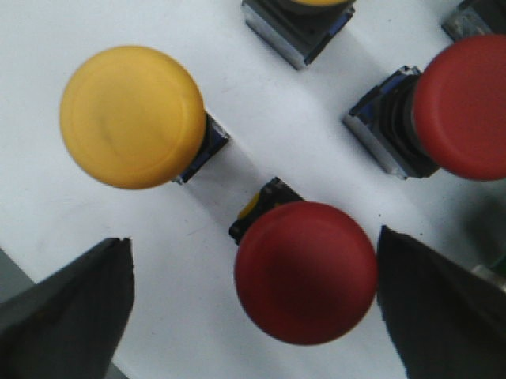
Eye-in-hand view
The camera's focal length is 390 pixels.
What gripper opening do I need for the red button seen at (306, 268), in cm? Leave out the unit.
3.7
